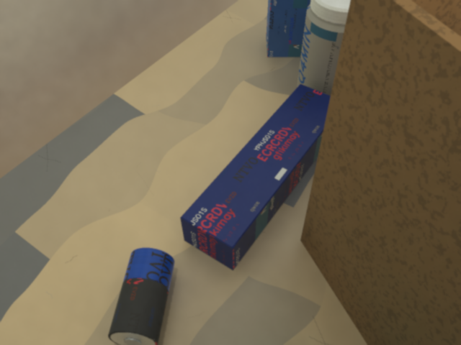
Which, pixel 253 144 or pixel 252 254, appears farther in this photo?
pixel 253 144

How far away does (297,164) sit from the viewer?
367mm

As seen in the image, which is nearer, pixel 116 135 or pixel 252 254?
pixel 252 254

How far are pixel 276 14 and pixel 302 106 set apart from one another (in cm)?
12.4

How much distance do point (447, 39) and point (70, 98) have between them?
48.0 cm

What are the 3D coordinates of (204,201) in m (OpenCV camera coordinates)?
(-0.020, 0.022, 0.343)

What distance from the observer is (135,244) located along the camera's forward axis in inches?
14.17

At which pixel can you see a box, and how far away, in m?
(257, 180), 0.356 m

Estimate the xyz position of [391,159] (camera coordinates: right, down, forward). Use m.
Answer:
(0.076, -0.006, 0.211)

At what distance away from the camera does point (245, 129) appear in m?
0.44

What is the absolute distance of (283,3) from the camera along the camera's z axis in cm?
46.2

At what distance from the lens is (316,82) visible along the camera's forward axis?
43.4 centimetres

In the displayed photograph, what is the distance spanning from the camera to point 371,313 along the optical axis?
28.6 centimetres

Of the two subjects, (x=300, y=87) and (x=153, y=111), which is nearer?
(x=300, y=87)

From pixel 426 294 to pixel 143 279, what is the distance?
0.581ft

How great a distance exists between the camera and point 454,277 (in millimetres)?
198

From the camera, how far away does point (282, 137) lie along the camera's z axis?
15.15 inches

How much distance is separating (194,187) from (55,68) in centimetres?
24.2
